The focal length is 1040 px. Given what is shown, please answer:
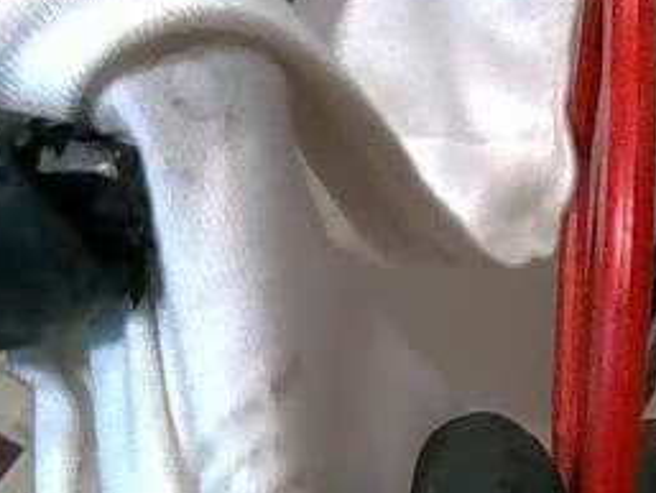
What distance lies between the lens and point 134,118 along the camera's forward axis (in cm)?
9.9

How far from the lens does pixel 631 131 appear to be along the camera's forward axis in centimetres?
7.0

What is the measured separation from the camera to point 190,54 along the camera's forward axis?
3.93 inches

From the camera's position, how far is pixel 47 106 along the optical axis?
103 mm

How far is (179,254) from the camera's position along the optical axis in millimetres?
98

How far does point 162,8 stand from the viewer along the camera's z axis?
0.325ft

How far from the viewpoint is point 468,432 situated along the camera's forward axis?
0.258 feet

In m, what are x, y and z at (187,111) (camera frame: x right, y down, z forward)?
(-0.012, -0.012, 0.099)

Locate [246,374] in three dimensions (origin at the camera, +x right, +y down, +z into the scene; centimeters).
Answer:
(-0.7, 1.2, 9.6)

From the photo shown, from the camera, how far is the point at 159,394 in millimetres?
101

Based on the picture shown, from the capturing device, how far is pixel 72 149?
102 millimetres
